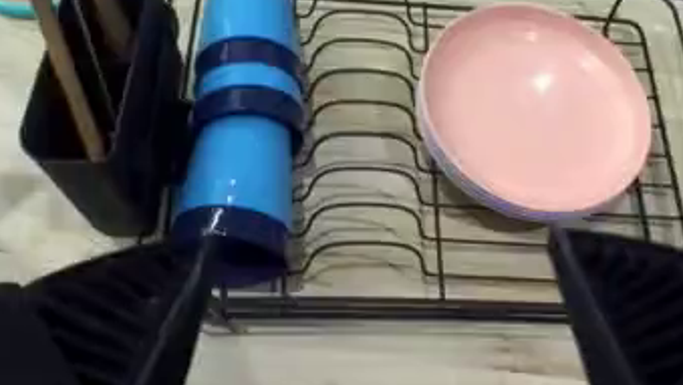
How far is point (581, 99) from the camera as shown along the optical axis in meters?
0.569

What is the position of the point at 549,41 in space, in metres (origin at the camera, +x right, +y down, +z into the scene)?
(0.164, -0.120, 0.575)

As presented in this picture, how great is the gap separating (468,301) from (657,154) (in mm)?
215

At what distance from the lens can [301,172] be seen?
0.562 m

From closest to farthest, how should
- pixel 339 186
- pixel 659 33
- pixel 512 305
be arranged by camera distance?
pixel 512 305, pixel 339 186, pixel 659 33

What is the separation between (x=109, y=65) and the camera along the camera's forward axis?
46.2 cm

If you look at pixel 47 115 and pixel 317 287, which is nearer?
pixel 47 115

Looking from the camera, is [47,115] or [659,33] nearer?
[47,115]

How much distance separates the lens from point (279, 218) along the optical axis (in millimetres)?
451

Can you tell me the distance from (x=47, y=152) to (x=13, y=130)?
14.5 cm

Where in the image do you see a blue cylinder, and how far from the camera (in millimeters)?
(240, 87), 475 millimeters

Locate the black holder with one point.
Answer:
[113,117]

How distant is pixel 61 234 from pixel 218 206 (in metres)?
0.149

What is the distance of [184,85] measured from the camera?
57.7cm

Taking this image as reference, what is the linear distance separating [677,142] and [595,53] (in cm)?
11.2

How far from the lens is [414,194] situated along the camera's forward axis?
0.563 meters

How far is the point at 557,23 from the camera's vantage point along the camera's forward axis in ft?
1.870

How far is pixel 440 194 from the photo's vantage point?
56.5cm

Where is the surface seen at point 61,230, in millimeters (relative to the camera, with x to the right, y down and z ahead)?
(-194, 26, 522)
